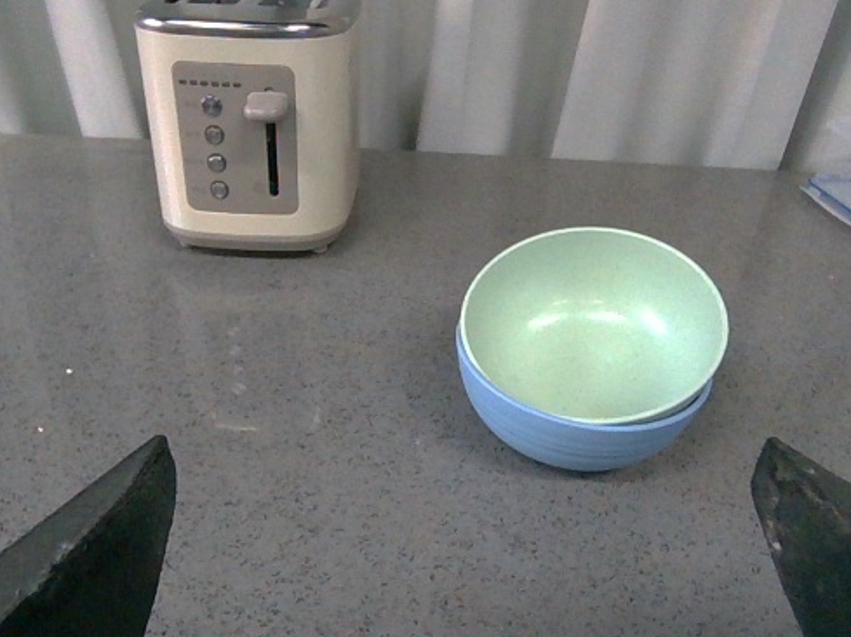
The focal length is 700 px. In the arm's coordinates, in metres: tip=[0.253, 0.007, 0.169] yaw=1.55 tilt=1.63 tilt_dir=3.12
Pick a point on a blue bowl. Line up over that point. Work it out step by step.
Blue bowl: at (557, 441)
Going straight down, the gripper lands: below the picture
Gap right in the picture ≈ 0.074 m
Gap up in the picture ≈ 0.190 m
Picture right, in the arm's axes = (cos(yaw), sin(yaw)) = (cos(1.55), sin(1.55)) = (0.021, 1.000)
Picture up, in the arm's axes = (-sin(yaw), cos(yaw)) = (-1.000, 0.021)
Move = gap right · picture right + gap up · picture up = 0.074 · (0.021, 1.000) + 0.190 · (-1.000, 0.021) = (-0.188, 0.078) m
New position = tip + move = (0.253, 0.007) + (-0.188, 0.078) = (0.065, 0.085) m
Length of the move = √((-0.188)² + 0.078²) = 0.204 m
Lined up before the move (within 0.02 m)? 0.204 ≥ 0.02, so no
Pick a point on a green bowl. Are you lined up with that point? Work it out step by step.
Green bowl: at (596, 324)
Going straight down, the gripper lands: below the picture
Gap right in the picture ≈ 0.117 m
Gap up in the picture ≈ 0.288 m
Picture right, in the arm's axes = (cos(yaw), sin(yaw)) = (cos(1.55), sin(1.55)) = (0.021, 1.000)
Picture up, in the arm's axes = (-sin(yaw), cos(yaw)) = (-1.000, 0.021)
Move = gap right · picture right + gap up · picture up = 0.117 · (0.021, 1.000) + 0.288 · (-1.000, 0.021) = (-0.286, 0.123) m
New position = tip + move = (0.253, 0.007) + (-0.286, 0.123) = (-0.033, 0.130) m
Length of the move = √((-0.286)² + 0.123²) = 0.311 m
Lined up (within 0.02 m)? 0.311 ≥ 0.02, so no
